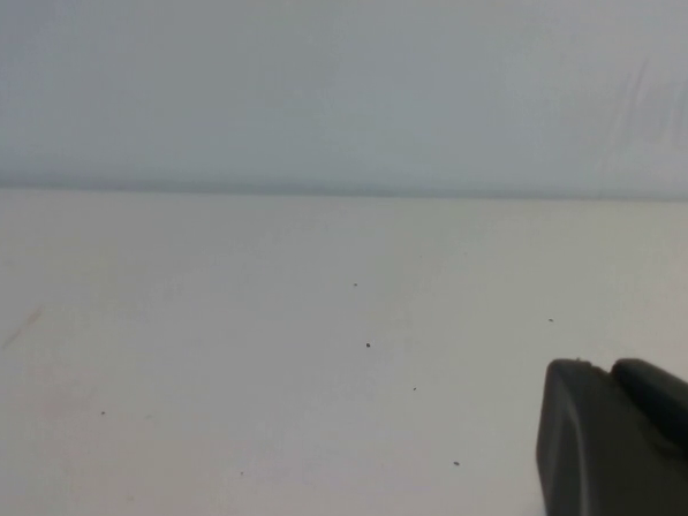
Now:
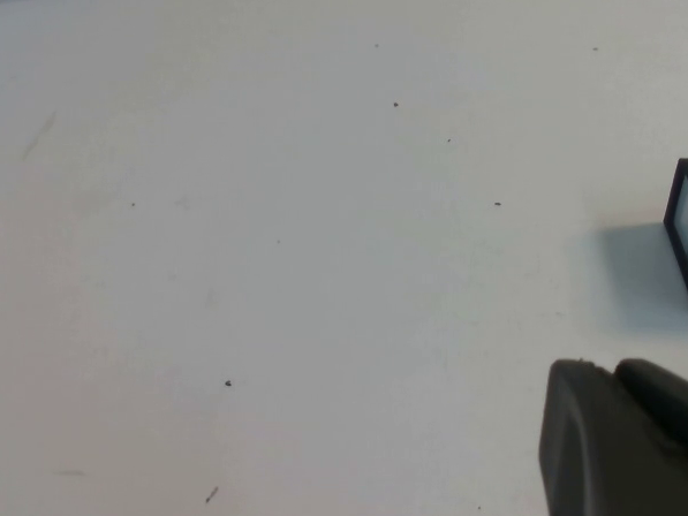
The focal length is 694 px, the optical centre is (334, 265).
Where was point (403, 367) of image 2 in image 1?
out of view
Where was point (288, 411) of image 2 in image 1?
out of view
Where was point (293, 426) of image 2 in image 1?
out of view
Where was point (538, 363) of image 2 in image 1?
out of view
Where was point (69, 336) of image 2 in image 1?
out of view
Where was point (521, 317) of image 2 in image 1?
out of view
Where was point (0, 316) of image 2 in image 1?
out of view
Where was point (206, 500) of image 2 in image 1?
out of view
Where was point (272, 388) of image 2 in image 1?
out of view
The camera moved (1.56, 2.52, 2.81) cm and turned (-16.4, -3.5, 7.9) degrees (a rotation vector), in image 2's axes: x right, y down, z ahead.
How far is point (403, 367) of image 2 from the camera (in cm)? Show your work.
Same point in image 1: out of view, so can't triangulate
Estimated depth ≈ 29.0 cm
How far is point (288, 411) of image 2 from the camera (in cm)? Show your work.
Same point in image 1: out of view, so can't triangulate
Estimated depth ≈ 28.5 cm
